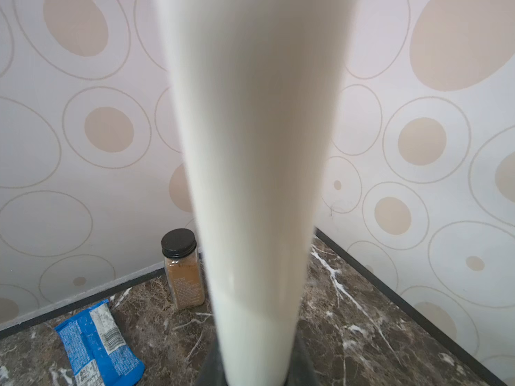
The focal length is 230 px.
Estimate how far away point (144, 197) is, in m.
0.392
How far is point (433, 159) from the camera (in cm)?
30.1
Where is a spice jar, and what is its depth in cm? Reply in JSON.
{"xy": [179, 242], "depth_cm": 29.6}
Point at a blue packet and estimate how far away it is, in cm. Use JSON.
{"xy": [107, 369], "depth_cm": 26.3}
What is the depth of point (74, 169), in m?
0.323
